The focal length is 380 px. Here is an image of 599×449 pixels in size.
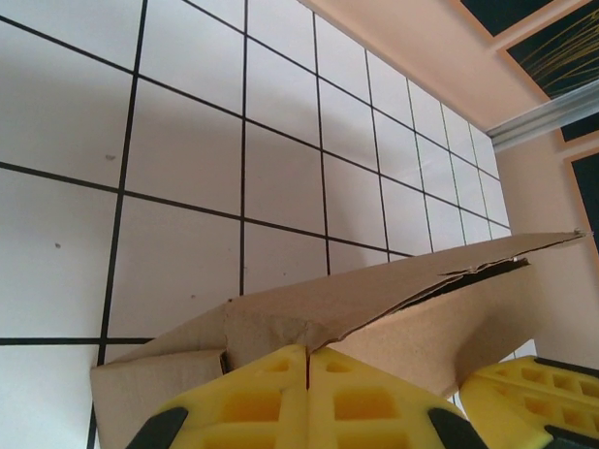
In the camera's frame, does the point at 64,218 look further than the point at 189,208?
No

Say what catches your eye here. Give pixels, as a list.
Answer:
- box [406, 312]

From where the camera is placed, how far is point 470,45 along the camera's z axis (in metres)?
0.602

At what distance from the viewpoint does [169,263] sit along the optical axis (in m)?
0.275

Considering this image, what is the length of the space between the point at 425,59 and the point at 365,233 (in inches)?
14.36

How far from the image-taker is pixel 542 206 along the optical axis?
0.757 m

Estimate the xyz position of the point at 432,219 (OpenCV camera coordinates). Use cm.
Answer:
(18.8, -0.7, 54.2)

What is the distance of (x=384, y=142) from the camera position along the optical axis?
1.680 ft

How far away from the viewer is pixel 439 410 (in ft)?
0.208

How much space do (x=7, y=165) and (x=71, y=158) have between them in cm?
3.5

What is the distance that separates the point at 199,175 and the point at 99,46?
4.67 inches

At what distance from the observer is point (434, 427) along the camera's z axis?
5.9 cm

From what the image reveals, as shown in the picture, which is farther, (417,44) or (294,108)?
(417,44)

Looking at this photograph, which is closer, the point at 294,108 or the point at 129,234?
the point at 129,234

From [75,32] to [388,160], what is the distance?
366mm

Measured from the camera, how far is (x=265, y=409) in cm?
7.2

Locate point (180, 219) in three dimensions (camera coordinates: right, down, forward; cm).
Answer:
(-9.0, -0.4, 29.1)

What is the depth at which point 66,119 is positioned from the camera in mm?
255
